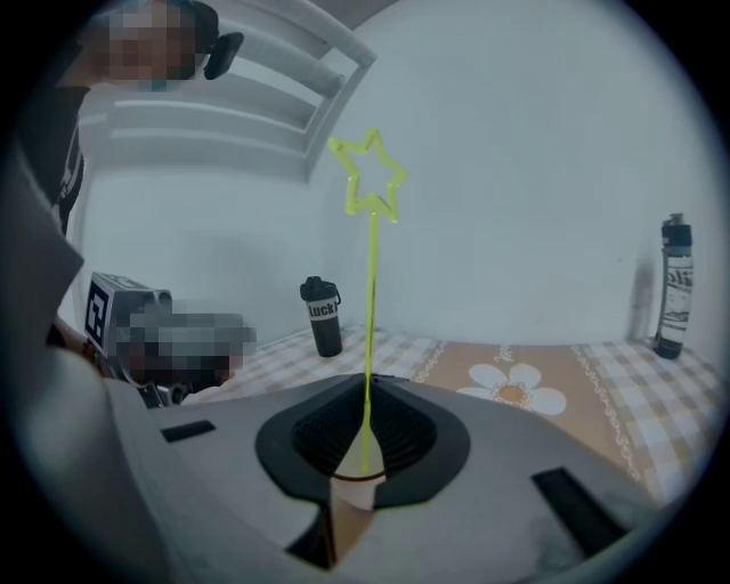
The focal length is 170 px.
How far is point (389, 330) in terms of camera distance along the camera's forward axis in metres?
0.558

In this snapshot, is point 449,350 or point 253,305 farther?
point 253,305

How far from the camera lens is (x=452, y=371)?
0.302 m

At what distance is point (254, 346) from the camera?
1.851 ft

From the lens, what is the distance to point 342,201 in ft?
2.031

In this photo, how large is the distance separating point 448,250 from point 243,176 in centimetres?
83.5

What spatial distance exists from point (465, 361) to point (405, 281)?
0.273m

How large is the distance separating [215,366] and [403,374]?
0.316 metres

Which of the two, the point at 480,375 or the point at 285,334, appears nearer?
the point at 480,375

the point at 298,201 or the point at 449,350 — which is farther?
the point at 298,201

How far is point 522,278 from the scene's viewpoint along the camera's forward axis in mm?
306

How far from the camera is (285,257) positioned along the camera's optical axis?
704mm

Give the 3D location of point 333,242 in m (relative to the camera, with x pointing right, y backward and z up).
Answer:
(-0.132, -0.689, 0.200)

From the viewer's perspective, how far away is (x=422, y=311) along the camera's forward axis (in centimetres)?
48.4

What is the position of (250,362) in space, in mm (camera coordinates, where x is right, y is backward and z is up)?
(-347, -440, -215)

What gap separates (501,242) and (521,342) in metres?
0.242

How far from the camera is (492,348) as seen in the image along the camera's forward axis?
34.2 centimetres
